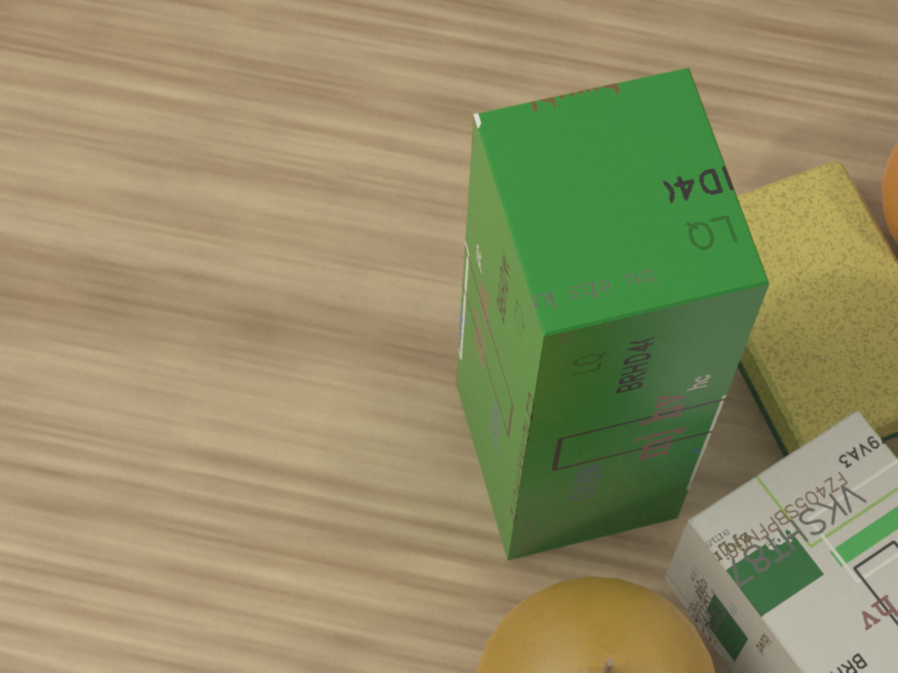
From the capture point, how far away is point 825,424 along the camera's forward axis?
2.369 feet

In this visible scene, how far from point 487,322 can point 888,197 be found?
7.90 inches

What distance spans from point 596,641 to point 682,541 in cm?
6.3

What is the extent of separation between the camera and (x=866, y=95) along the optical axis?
2.663 ft

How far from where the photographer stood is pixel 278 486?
73.3 cm

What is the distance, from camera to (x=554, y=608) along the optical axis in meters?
0.644

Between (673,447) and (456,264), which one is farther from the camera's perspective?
(456,264)

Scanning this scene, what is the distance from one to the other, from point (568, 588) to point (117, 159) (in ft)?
0.896

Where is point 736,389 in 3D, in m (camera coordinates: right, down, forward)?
(0.112, 0.021, 0.754)

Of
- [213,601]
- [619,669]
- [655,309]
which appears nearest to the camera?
[655,309]

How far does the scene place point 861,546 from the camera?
0.657 m

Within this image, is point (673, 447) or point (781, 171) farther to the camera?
point (781, 171)

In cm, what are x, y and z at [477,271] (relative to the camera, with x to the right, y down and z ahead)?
(0.9, -2.1, 63.1)

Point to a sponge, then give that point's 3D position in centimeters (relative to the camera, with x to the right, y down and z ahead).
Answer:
[822,309], at (14.3, -1.0, 74.2)

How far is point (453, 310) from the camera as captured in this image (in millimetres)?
765

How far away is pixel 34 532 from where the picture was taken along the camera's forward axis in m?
0.723

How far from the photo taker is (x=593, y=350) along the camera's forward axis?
0.558 metres

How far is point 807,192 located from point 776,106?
0.197ft
